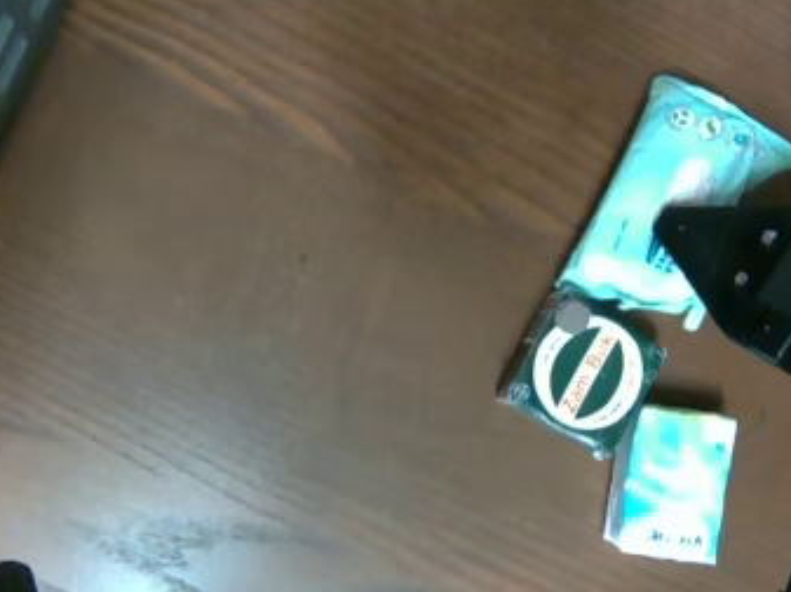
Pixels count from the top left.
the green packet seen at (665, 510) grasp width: 5.5 cm.
